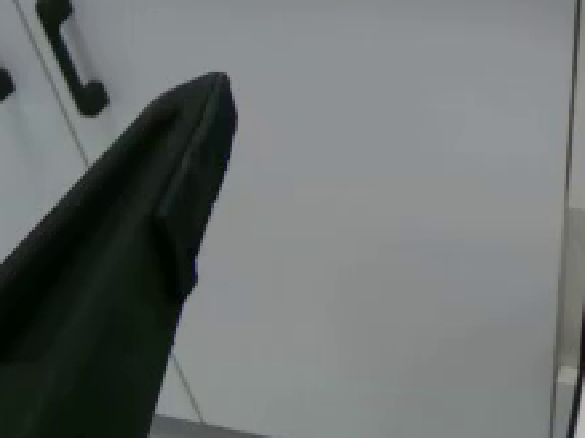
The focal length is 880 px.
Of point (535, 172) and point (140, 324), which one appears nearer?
point (140, 324)

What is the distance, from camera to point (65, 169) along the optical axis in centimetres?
76.4

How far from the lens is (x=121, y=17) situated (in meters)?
0.62

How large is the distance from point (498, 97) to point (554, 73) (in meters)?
0.04

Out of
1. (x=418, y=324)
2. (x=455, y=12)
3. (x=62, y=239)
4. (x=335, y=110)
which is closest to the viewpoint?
(x=62, y=239)

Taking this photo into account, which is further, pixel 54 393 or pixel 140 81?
pixel 140 81

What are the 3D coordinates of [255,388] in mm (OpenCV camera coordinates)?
(-32, 165, 909)

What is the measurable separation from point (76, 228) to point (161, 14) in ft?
1.71

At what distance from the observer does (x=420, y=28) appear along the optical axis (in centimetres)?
53.1

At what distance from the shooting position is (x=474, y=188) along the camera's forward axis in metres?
0.61

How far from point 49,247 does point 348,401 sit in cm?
79.1

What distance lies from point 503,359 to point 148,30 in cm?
38.6

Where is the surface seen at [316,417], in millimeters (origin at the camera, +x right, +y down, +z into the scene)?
(27, 197, 910)

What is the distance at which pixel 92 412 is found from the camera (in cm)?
9.2

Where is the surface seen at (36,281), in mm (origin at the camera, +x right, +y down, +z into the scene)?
(-25, 6, 98)

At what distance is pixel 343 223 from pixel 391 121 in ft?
0.39

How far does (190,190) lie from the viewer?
4.64 inches

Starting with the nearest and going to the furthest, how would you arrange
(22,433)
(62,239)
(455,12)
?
1. (22,433)
2. (62,239)
3. (455,12)

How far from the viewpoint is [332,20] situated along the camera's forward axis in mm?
553

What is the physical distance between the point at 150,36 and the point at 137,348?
1.770 ft

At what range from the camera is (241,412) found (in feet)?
3.13

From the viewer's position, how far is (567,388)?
2.422 feet
